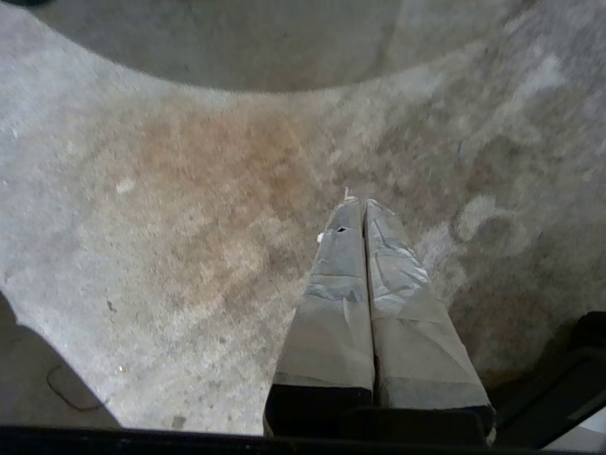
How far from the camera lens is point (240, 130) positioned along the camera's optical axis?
0.549 meters

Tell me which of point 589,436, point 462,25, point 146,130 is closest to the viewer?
point 589,436

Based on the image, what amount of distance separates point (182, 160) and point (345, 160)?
220 mm

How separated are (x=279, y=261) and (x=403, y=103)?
0.863 feet

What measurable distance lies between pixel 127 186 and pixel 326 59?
12.48 inches

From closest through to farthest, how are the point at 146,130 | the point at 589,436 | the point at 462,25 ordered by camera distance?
the point at 589,436
the point at 462,25
the point at 146,130

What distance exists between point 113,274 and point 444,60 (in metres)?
0.530

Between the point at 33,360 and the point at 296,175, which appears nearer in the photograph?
the point at 296,175

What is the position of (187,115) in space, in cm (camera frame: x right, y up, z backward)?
(-15.4, 14.9, -55.5)

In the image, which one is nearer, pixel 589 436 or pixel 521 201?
pixel 589 436

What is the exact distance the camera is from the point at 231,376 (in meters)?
0.564

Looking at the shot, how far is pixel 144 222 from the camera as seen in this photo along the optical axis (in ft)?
1.862

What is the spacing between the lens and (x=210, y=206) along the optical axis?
0.557 meters

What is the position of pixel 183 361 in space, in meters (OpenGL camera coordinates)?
(-0.166, -0.186, -0.570)

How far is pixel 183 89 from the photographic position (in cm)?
55.4

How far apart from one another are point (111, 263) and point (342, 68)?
41.0 cm

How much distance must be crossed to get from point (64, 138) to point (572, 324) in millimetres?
729

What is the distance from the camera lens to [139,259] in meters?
0.571

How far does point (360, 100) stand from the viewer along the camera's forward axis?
1.745ft

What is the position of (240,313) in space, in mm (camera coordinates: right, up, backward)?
(-84, -117, -559)

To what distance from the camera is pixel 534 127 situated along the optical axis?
1.680ft

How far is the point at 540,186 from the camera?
0.514m

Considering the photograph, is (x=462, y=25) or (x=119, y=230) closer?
(x=462, y=25)
